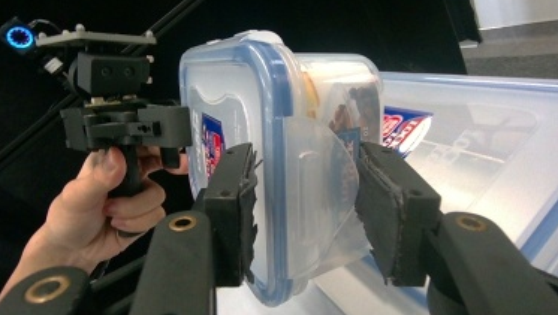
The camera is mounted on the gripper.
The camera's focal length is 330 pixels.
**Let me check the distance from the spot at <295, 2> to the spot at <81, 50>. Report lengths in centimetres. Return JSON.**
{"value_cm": 112.0}

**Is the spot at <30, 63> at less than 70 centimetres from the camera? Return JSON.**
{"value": false}

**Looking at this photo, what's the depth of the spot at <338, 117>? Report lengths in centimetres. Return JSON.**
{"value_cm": 10.9}

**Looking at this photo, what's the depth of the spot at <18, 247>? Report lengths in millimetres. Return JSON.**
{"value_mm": 1036}

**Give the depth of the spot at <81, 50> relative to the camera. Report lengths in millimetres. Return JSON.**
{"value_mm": 245}

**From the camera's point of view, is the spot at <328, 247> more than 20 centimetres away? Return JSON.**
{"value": false}

